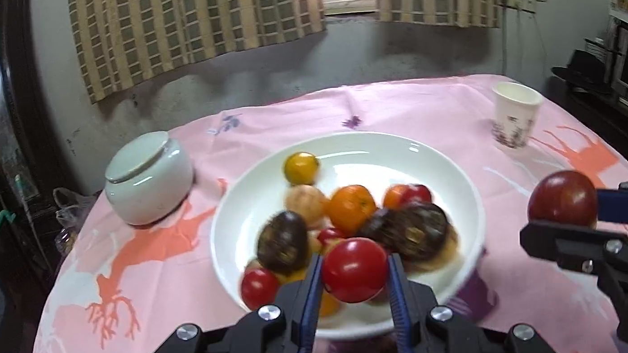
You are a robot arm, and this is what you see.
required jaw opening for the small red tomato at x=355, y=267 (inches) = 1
